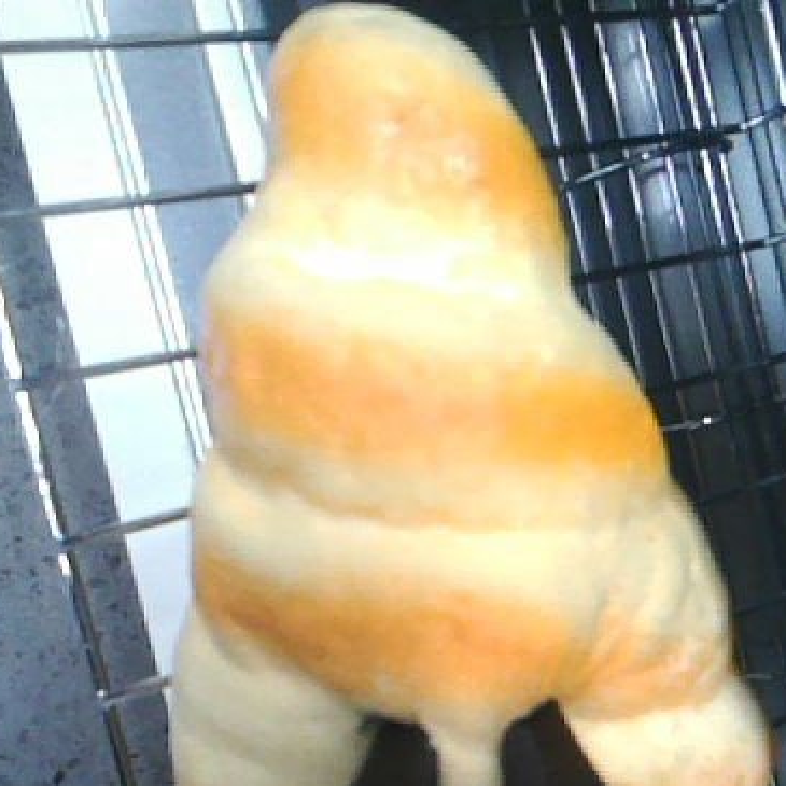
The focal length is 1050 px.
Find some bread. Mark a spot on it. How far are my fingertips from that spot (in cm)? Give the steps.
Where the fingertips would meet: at (486, 780), depth ≈ 11.7 cm
Bread: at (451, 537), depth ≈ 10.3 cm
Ahead = object depth - fingertip depth = 10.3 - 11.7 = -1.4 cm
Right of the fingertips ≈ -0.4 cm
Down from the fingertips ≈ -2.8 cm
Straight-line distance = sqrt(ahead^2 + right^2 + down^2) = sqrt((-1.4)^2 + (-0.4)^2 + (-2.8)^2) = 3.2 cm
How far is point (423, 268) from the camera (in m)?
0.109
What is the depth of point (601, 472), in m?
0.110
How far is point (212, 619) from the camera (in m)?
0.112
